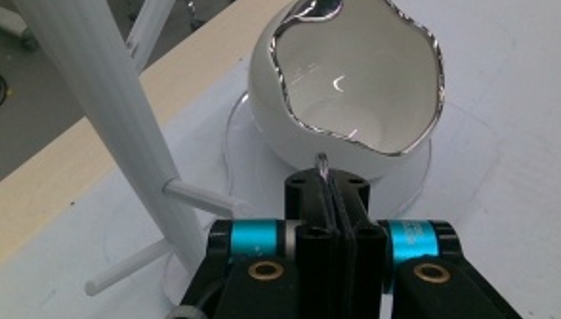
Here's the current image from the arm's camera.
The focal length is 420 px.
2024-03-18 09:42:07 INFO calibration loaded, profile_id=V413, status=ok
Q: How far is the bowl seen at (355,79) to the post seen at (83,79)? I need it in inches. A rough figure will do. Digits only.
A: 10
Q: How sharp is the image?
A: Slightly soft and grainy.
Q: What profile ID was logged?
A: The logged profile ID is V413.
Q: Given 20in, is the point at (111,165) nearer the camera than that? (Y/N)
A: Y
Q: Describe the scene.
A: A black gripper with blue metallic parts points toward a white bowl with a shiny silver edge, which sits on a pale tabletop. To the left is a white stand with a thick pole and thinner pegs. A grey floor is visible past the table's edge.
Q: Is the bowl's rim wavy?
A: Yes, the rim of the bowl is wavy.
Q: Ranking the post seen at (83,79) and the bowl seen at (355,79) by distance from the camera, which comes out farther?
A: bowl
